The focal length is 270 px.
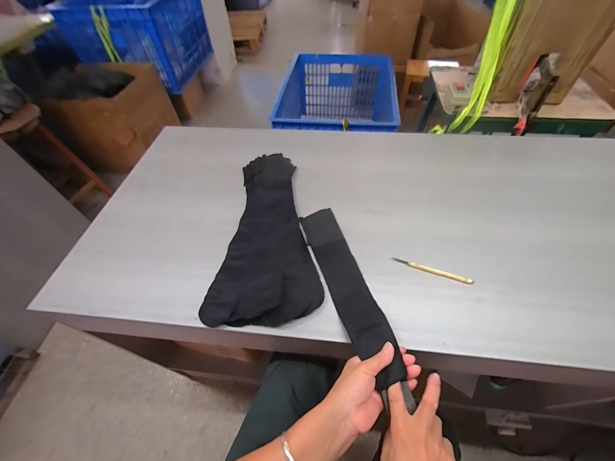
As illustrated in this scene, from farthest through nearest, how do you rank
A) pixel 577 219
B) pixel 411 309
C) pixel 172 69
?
pixel 172 69 > pixel 577 219 > pixel 411 309

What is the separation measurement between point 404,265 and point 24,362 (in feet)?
4.800

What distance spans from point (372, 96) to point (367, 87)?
6.4 cm

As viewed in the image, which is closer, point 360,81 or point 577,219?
point 577,219

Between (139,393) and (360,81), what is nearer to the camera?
(139,393)

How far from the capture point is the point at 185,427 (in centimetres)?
97.0

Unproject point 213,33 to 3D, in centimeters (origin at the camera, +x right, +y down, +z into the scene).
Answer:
(-76.9, -162.2, 220.3)

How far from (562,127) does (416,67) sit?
4.244 feet

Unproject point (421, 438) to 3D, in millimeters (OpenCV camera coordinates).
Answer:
(136, 247, 320)

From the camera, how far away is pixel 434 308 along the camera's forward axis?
467 mm

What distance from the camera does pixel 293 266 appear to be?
0.505m

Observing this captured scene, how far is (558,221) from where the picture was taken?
0.586 meters

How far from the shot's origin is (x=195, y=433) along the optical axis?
96.3cm

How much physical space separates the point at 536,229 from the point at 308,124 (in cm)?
99.6

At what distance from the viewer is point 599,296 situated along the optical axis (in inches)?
19.42

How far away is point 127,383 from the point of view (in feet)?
3.565

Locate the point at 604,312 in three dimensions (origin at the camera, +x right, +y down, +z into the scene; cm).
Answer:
(53.0, 14.7, 48.0)

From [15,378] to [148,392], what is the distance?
0.499 m

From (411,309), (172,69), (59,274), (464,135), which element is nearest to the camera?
(411,309)

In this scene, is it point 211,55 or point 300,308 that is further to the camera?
point 211,55

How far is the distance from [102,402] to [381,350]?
115.0 centimetres

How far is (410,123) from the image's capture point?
2109mm

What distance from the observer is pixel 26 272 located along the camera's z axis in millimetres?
1062
